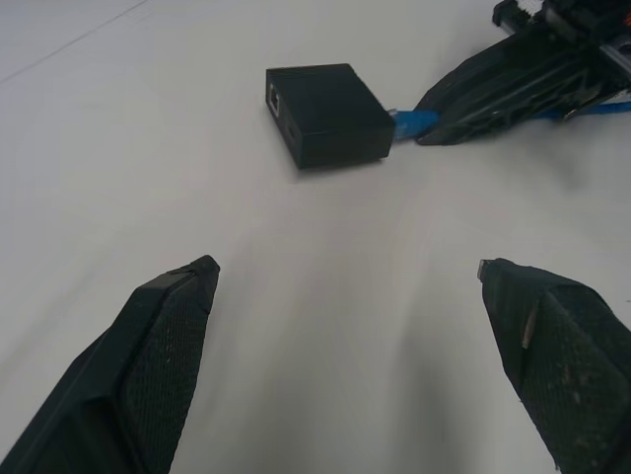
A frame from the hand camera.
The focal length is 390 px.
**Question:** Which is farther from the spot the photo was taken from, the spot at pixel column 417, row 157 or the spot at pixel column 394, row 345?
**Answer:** The spot at pixel column 417, row 157

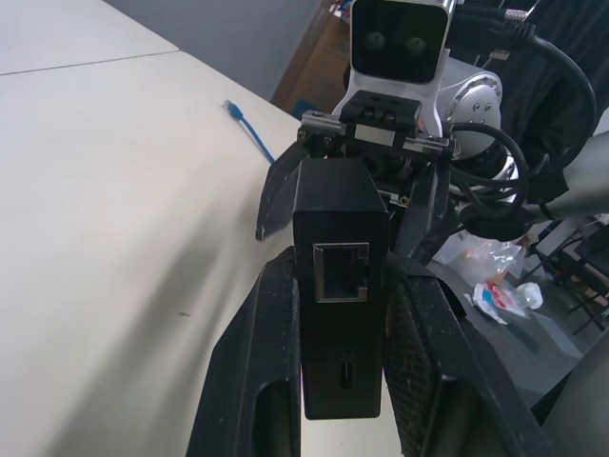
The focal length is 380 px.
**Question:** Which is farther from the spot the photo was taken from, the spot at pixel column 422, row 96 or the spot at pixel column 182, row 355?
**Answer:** The spot at pixel column 182, row 355

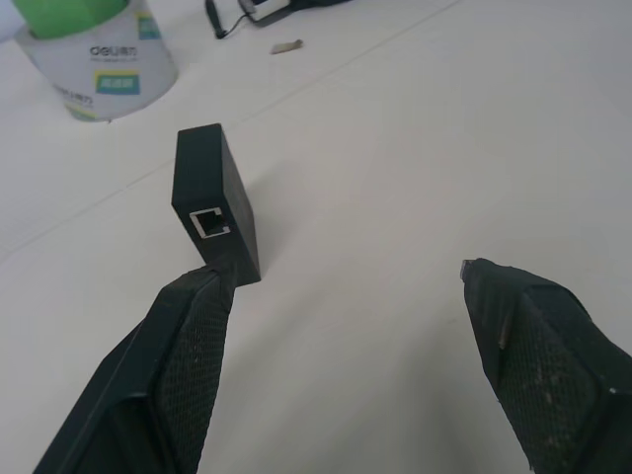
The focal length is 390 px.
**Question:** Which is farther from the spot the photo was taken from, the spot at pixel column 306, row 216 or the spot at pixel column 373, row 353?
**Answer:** The spot at pixel column 306, row 216

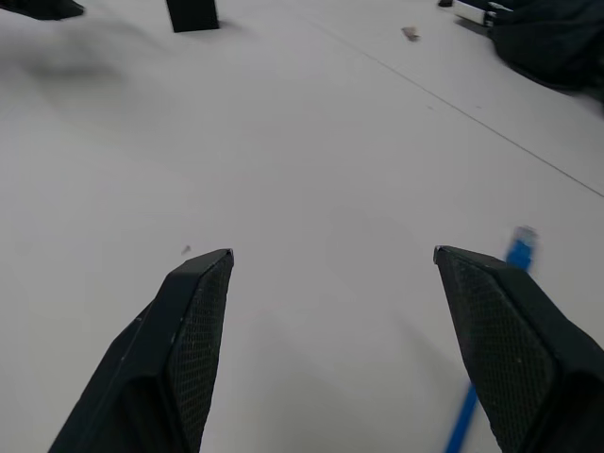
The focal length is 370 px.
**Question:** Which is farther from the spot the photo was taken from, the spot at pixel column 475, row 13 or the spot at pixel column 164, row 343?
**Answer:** The spot at pixel column 475, row 13

